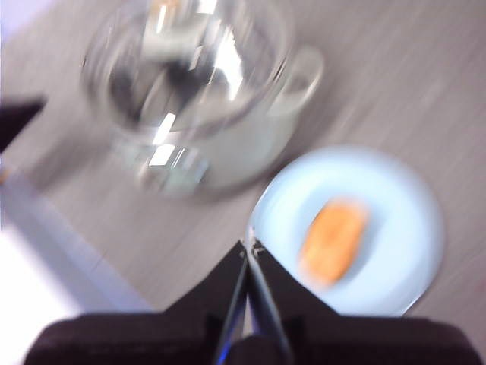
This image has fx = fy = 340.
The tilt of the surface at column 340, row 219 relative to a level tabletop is 6 degrees.
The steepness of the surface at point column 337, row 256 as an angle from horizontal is 21 degrees.
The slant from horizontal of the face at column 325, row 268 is 29 degrees.
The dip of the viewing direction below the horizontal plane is 60 degrees.
